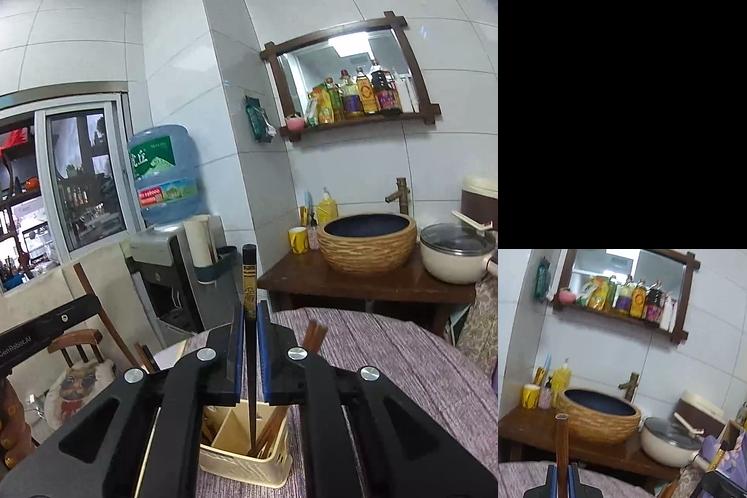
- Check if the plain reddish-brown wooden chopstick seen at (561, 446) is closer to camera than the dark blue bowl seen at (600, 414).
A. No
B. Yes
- B.
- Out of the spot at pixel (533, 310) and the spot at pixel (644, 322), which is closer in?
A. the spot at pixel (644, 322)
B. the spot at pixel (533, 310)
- B.
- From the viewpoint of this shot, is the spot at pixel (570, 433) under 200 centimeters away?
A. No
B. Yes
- B.
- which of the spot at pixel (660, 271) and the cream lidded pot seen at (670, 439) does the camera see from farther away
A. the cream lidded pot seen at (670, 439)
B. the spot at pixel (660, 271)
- B.
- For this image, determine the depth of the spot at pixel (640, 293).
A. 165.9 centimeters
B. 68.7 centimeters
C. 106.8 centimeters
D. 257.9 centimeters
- C.
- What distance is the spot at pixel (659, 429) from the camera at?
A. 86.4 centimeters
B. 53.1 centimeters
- A.
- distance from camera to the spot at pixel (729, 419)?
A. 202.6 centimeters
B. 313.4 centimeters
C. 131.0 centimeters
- C.
